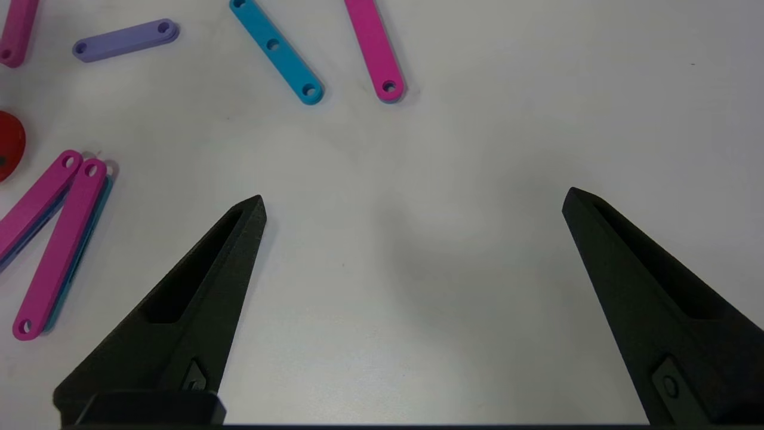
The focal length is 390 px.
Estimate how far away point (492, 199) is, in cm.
24.9
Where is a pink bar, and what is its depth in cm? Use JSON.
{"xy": [59, 252], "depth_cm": 26.5}
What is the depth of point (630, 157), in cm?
24.5
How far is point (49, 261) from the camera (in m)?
0.264
